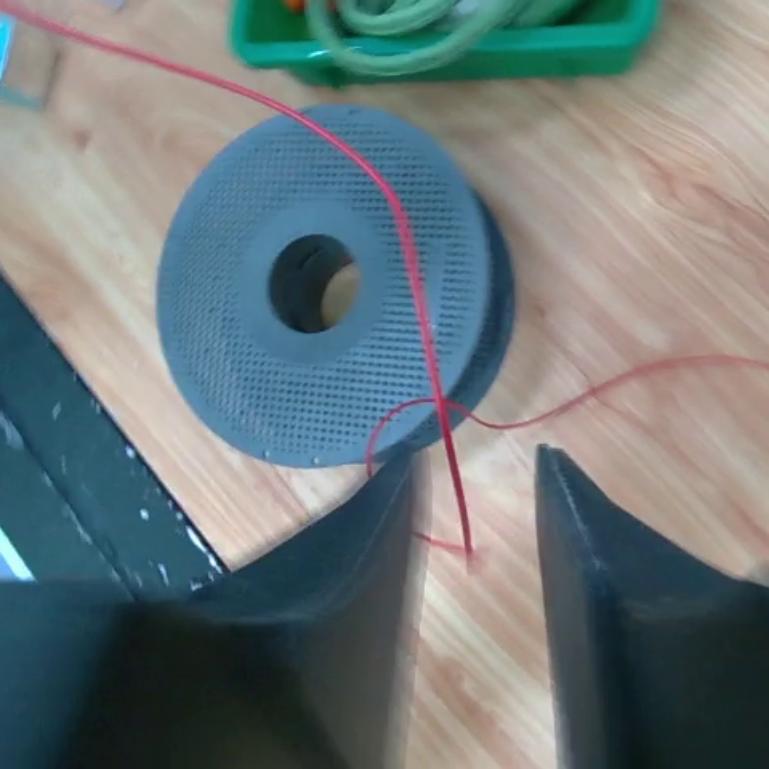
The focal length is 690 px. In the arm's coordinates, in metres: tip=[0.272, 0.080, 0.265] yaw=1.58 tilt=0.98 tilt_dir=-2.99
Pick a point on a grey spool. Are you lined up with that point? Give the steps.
Grey spool: at (289, 383)
Where the gripper would land if lowered vertically: (570, 450)
Error right in the picture: about -0.145 m
Error up in the picture: about 0.036 m
Picture right, in the arm's axes = (cos(yaw), sin(yaw)) = (cos(1.58), sin(1.58)) = (-0.009, 1.000)
Picture up, in the arm's axes = (-sin(yaw), cos(yaw)) = (-1.000, -0.009)
Move = error right * picture right + error up * picture up = -0.145 * (-0.009, 1.000) + 0.036 * (-1.000, -0.009) = (-0.035, -0.145) m
New position = tip + move = (0.272, 0.080) + (-0.035, -0.145) = (0.237, -0.065) m
Distance to move = sqrt((-0.035)^2 + (-0.145)^2) = 0.149 m
Lined up (within 0.02 m)? 0.149 >= 0.02, so no
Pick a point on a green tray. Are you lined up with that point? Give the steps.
Green tray: at (587, 47)
Where the gripper would land if lowered vertically: (570, 450)
Error right in the picture: about 0.018 m
Error up in the picture: about 0.204 m
Picture right, in the arm's axes = (cos(yaw), sin(yaw)) = (cos(1.58), sin(1.58)) = (-0.009, 1.000)
Picture up, in the arm's axes = (-sin(yaw), cos(yaw)) = (-1.000, -0.009)
Move = error right * picture right + error up * picture up = 0.018 * (-0.009, 1.000) + 0.204 * (-1.000, -0.009) = (-0.204, 0.016) m
New position = tip + move = (0.272, 0.080) + (-0.204, 0.016) = (0.068, 0.096) m
Distance to move = sqrt((-0.204)^2 + 0.016^2) = 0.205 m
Lined up (within 0.02 m)? 0.205 >= 0.02, so no
